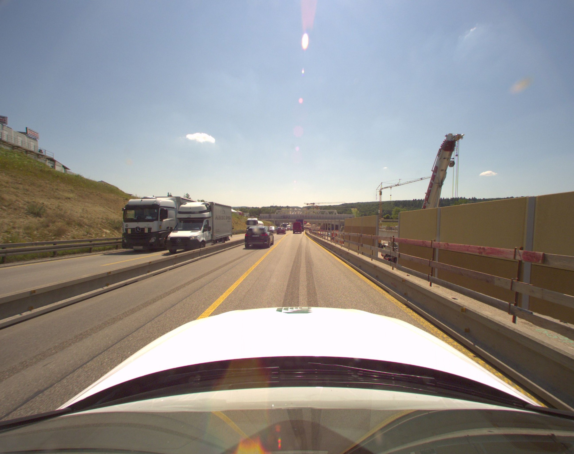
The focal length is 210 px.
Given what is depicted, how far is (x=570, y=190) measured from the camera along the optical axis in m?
6.80

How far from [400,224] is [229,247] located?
13853mm

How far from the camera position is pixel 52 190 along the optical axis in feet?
69.0

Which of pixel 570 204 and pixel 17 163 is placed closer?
pixel 570 204

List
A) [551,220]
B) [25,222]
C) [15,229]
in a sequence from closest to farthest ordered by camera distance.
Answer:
[551,220] < [15,229] < [25,222]

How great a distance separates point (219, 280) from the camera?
6.33 m

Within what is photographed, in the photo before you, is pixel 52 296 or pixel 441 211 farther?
pixel 441 211

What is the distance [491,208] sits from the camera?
31.4ft

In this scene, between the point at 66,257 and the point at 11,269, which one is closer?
the point at 11,269

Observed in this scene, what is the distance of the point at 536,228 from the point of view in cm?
776

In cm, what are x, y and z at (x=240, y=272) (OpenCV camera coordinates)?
(-172, 159, 735)

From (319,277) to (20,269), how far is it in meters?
11.8

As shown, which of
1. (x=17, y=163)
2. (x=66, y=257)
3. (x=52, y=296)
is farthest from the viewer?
(x=17, y=163)

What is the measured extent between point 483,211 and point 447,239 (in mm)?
2735

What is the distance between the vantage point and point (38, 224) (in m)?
15.5

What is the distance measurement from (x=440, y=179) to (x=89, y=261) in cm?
2756

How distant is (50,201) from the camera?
19.1 m

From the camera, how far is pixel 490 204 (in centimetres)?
960

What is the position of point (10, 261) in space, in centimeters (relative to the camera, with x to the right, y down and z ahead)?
(-1270, 160, 974)

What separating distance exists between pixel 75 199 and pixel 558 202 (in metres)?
34.3

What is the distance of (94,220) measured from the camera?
20805 mm

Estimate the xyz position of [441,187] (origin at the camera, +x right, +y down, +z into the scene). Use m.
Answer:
(14.79, -3.71, 21.17)

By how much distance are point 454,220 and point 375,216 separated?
11.5m
